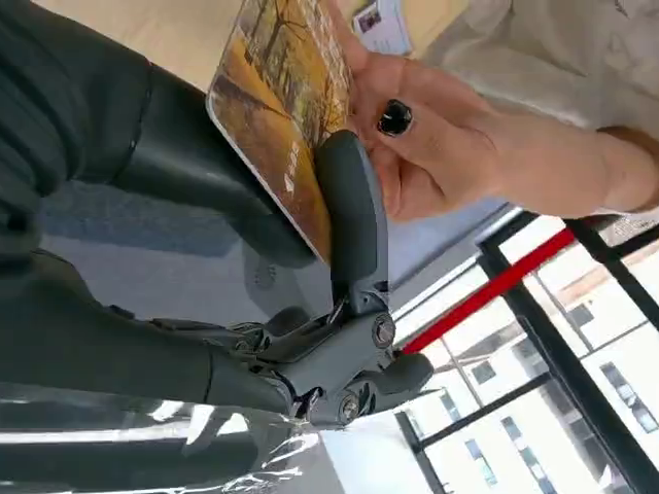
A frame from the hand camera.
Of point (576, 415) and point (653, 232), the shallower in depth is point (653, 232).
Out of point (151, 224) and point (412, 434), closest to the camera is point (151, 224).
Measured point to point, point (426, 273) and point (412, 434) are 1.42 m apart.
